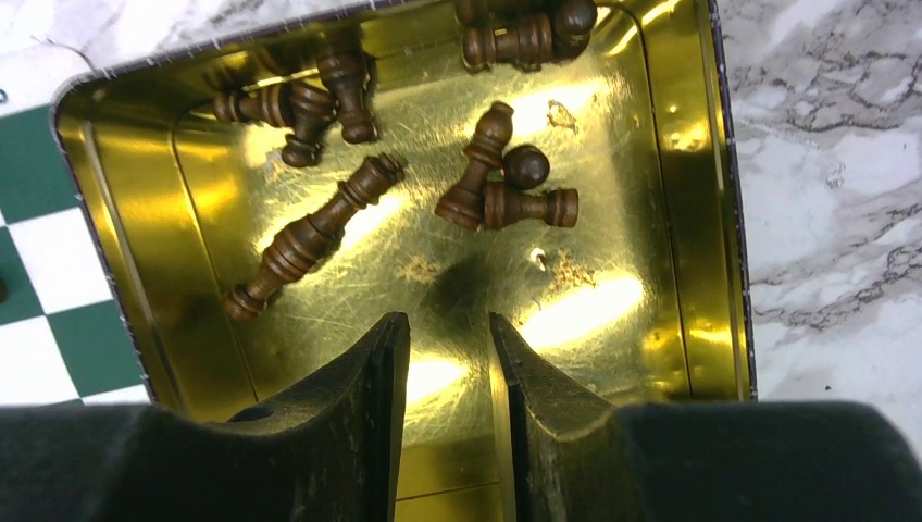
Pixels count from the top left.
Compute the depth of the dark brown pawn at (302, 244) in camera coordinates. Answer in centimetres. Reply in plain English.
The camera's distance to the dark brown pawn at (302, 244) comes out to 15.9 cm.

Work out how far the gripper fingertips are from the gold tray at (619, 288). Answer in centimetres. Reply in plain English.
The distance from the fingertips to the gold tray at (619, 288) is 7.0 cm.

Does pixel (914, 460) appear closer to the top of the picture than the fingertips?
No.

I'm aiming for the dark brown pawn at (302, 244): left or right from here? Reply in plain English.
In the photo, the dark brown pawn at (302, 244) is found to the left of the gripper.

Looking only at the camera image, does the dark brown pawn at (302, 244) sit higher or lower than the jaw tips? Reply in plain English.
The dark brown pawn at (302, 244) is higher in the camera image.

